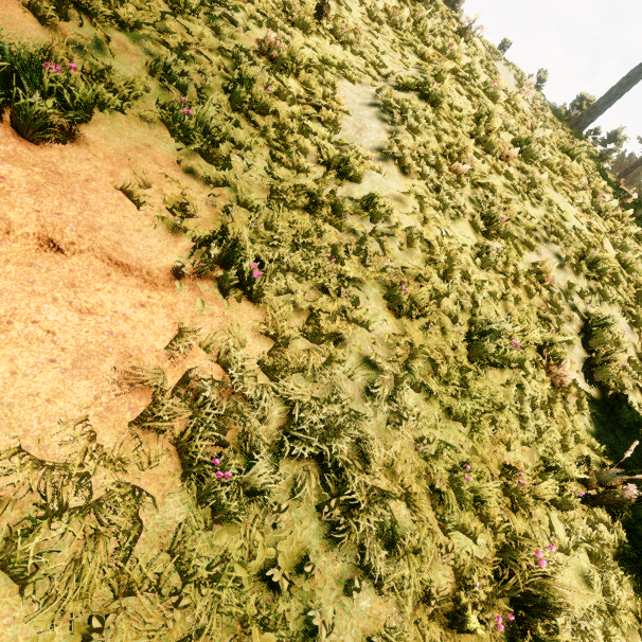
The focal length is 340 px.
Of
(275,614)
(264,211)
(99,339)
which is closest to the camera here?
(275,614)

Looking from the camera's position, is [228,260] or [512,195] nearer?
[228,260]

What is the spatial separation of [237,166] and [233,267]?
159cm

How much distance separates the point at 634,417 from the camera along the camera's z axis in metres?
4.66

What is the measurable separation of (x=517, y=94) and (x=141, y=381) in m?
11.4

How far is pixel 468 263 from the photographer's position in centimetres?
439

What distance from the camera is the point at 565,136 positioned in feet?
54.2

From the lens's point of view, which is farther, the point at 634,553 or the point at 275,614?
the point at 634,553

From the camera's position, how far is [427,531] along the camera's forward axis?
2.28 m

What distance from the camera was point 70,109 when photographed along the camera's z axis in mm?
2735

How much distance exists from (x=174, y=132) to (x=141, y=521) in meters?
3.39

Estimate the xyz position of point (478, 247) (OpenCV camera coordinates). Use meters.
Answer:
(2.21, -1.03, 4.80)

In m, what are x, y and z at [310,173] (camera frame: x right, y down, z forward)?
(-0.12, -1.77, 4.09)

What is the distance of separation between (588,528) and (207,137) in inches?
221

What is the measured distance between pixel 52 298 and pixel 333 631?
8.35 ft

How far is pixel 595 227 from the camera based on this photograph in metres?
6.82

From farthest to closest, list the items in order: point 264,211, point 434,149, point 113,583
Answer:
1. point 434,149
2. point 264,211
3. point 113,583

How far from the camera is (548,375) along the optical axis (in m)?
4.37

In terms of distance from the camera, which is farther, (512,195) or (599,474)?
(512,195)

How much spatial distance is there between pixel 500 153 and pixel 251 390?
6967 millimetres

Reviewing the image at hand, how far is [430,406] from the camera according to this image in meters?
2.87

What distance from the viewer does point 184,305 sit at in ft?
8.34

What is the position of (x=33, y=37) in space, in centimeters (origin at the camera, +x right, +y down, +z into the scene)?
(-249, -245, 295)
